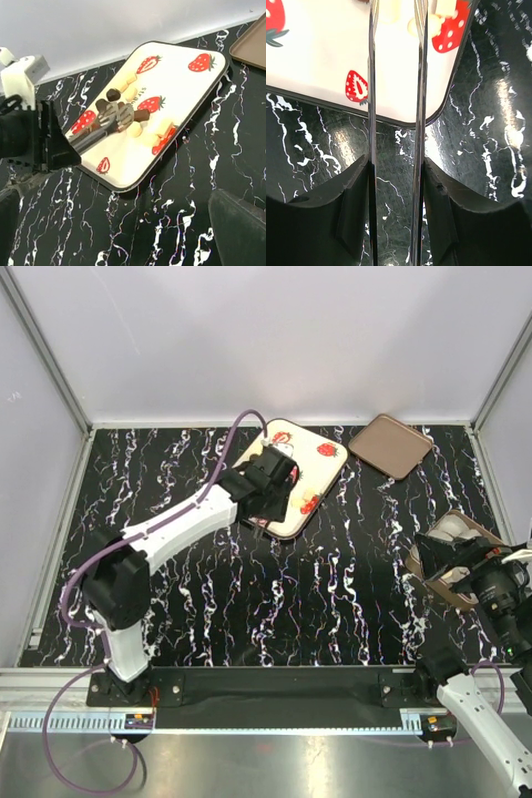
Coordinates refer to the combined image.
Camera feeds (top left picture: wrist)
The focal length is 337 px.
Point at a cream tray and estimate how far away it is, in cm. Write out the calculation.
Position in the image: (186, 90)
Opposite edges: (90, 174), (194, 48)
Apparent size = sqrt((194 - 90)^2 + (174 - 48)^2) = 163 px
Physical size ≈ 35.7 cm
Distance from the camera = focal length * physical size / apparent size = 337 * 35.7 / 163 = 73.8 cm
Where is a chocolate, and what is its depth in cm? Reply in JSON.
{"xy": [113, 96], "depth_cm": 77.0}
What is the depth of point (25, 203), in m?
0.739
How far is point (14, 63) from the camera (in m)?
0.442
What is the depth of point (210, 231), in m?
0.497
